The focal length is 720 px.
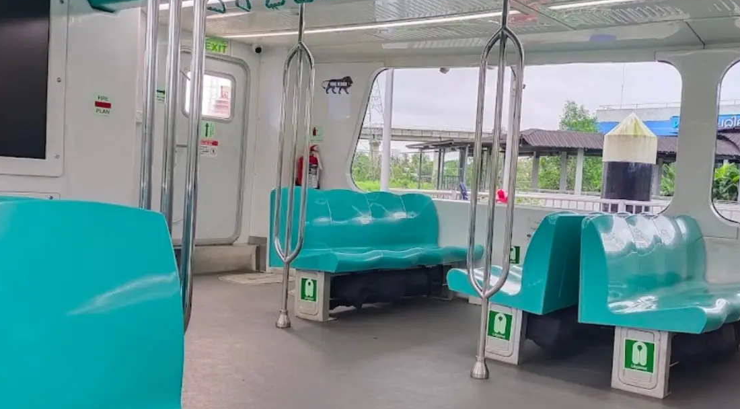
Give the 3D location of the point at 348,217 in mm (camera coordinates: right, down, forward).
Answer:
(-167, 105, 5703)

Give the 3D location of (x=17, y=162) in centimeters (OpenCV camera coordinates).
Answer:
(-216, -26, 449)

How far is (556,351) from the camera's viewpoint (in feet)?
14.8

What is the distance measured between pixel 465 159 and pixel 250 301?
9.49 feet

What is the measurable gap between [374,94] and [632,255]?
11.9 feet

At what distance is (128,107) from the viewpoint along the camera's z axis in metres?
5.14

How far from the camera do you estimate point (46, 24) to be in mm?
4596

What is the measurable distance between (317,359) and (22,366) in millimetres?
2689

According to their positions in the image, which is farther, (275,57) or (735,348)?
(275,57)

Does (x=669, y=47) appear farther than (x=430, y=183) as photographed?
No

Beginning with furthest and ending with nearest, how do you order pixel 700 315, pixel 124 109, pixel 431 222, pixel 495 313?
pixel 431 222
pixel 124 109
pixel 495 313
pixel 700 315

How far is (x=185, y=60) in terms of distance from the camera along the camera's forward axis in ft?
22.1

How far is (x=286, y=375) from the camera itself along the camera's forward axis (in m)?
3.65

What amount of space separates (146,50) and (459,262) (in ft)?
15.7

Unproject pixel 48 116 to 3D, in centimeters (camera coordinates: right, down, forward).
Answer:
(-204, -56, 465)

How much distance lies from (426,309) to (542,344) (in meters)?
1.56

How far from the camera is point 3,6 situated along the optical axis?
14.3 feet

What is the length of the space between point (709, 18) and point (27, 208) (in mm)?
4452

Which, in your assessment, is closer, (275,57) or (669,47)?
(669,47)

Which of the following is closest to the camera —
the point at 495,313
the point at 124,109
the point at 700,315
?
the point at 700,315

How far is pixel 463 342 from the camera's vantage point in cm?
462

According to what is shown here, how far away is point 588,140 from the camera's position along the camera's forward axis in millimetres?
6392

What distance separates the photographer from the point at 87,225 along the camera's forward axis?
1574 millimetres
